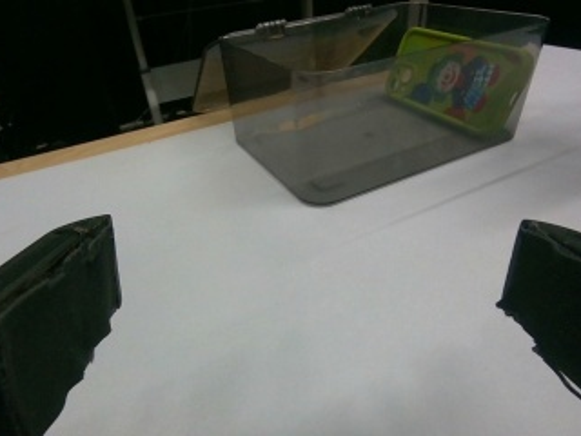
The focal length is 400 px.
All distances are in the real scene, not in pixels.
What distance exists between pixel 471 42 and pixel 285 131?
14.6cm

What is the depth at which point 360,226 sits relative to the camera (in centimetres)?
27.5

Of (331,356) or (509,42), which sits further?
(509,42)

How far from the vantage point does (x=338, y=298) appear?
0.222m

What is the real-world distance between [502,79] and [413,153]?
9.5cm

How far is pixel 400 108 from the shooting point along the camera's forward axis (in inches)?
11.05

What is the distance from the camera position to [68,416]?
173 millimetres

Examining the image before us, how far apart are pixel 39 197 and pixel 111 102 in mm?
1375

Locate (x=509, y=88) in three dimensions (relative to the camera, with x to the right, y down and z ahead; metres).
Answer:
(0.179, -0.106, 0.328)

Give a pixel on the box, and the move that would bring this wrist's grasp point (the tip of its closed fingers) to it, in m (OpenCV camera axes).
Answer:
(325, 144), offset (0.019, -0.057, 0.153)

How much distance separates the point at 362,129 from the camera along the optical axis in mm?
274

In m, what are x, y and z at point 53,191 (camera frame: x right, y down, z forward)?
(-0.210, -0.023, 0.340)

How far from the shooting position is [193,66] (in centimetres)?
165.4

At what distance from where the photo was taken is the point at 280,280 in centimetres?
23.7

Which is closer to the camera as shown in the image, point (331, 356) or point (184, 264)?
point (331, 356)

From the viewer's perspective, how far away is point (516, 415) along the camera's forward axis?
166mm

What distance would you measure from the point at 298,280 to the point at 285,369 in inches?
2.36
